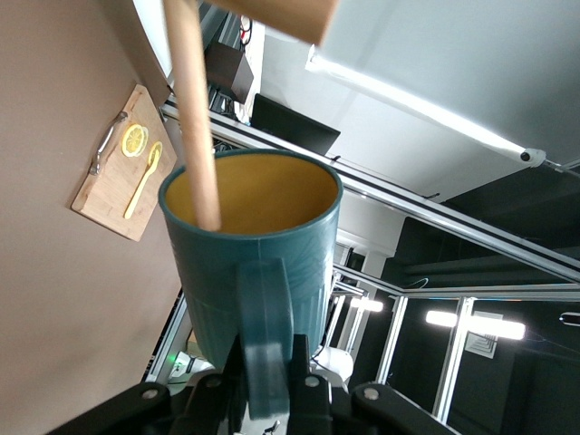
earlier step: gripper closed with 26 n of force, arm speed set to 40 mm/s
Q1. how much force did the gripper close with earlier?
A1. 26 n

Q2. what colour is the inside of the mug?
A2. yellow

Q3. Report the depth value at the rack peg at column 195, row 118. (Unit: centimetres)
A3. 11.3 cm

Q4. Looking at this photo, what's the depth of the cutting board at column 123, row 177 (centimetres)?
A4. 64.7 cm

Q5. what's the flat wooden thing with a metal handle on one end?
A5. it's a cutting board.

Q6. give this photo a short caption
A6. robot gripper holding a mug by a wooden peg

